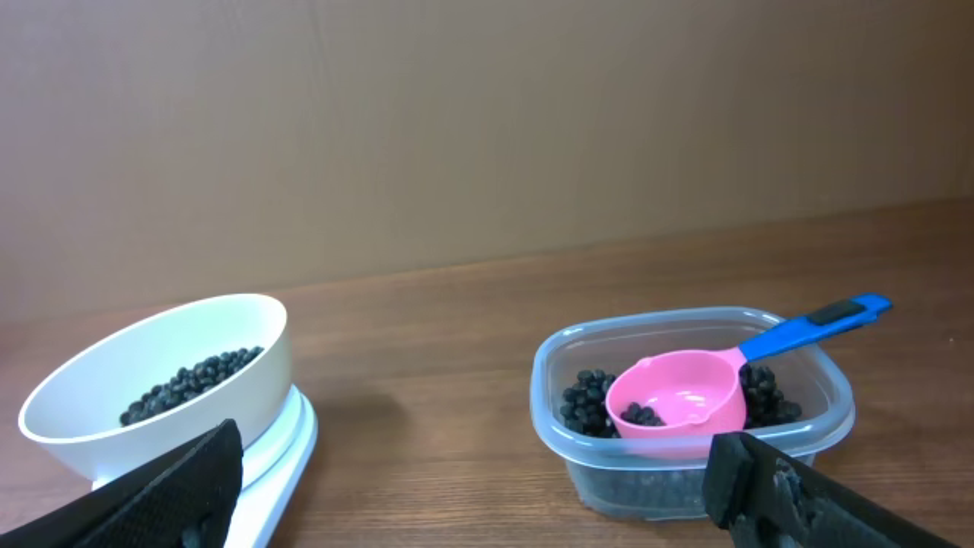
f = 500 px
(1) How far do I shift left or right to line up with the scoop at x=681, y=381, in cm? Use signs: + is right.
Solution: 11.6
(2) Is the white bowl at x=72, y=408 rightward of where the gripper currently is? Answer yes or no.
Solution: No.
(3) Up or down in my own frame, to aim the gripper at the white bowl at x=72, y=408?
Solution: down
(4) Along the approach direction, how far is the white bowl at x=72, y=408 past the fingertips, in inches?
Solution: 7.7
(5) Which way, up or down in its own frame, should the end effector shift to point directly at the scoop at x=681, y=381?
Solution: down
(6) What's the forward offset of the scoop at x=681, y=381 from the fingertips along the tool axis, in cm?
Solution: 16.6
